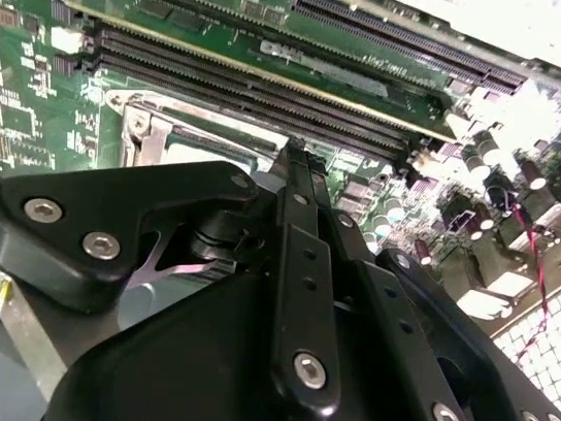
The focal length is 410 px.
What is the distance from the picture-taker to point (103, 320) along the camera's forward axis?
72 mm

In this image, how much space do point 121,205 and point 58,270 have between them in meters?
0.020

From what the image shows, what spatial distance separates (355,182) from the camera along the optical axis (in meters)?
0.189

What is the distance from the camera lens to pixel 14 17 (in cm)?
15.0

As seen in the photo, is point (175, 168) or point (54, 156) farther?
point (54, 156)

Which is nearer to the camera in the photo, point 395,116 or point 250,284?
point 250,284

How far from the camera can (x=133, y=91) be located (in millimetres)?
170

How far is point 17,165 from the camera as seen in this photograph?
20.5 centimetres

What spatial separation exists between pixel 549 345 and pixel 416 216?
0.078 meters

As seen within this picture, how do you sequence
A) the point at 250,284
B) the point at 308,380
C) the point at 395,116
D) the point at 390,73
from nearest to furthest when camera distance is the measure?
1. the point at 308,380
2. the point at 250,284
3. the point at 395,116
4. the point at 390,73

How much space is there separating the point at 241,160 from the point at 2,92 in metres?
0.112

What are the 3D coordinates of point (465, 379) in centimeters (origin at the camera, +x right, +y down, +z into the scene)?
(4.2, 3.8, 9.4)

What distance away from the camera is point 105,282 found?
0.222 ft

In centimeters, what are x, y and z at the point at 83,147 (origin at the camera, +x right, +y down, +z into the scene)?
(-9.6, -3.1, 19.4)

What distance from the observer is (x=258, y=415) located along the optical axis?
0.061 meters

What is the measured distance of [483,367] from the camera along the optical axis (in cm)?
9.1

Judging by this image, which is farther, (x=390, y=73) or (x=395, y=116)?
(x=390, y=73)

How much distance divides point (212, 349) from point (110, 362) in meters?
0.016

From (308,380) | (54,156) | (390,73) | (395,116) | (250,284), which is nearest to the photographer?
(308,380)

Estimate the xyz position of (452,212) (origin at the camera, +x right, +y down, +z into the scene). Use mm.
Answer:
(82, 1, 199)

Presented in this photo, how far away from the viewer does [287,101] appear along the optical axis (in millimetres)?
165

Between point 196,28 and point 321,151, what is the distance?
0.079m

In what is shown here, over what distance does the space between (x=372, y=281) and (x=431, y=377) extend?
2.5 centimetres
